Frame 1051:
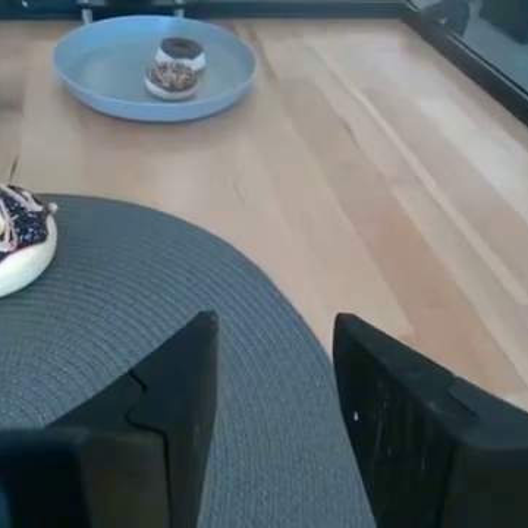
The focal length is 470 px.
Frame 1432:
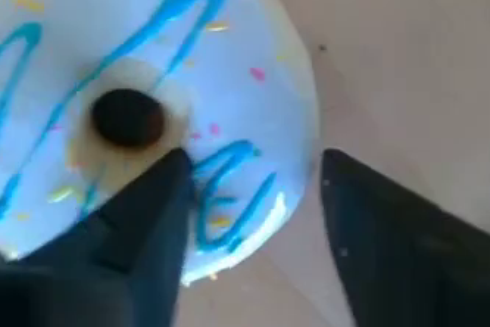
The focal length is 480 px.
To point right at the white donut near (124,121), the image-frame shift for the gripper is up.
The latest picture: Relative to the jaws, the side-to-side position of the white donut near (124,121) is 31 millimeters to the left.
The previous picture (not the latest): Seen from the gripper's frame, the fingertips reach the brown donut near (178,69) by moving 64 millimeters to the left, 71 millimeters up and 373 millimeters forward.
